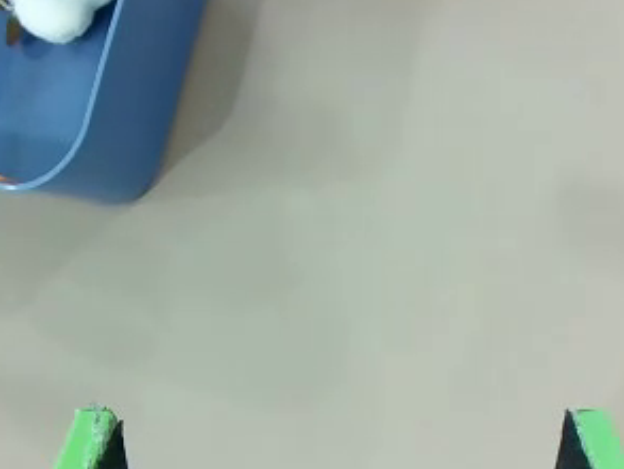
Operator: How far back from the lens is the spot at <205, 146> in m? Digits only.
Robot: 0.428
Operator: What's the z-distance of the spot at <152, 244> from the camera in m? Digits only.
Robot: 0.428
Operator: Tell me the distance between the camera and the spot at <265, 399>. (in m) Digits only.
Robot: 0.400
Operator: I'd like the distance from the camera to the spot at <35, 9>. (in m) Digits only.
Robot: 0.409
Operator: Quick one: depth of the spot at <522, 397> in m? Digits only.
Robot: 0.367
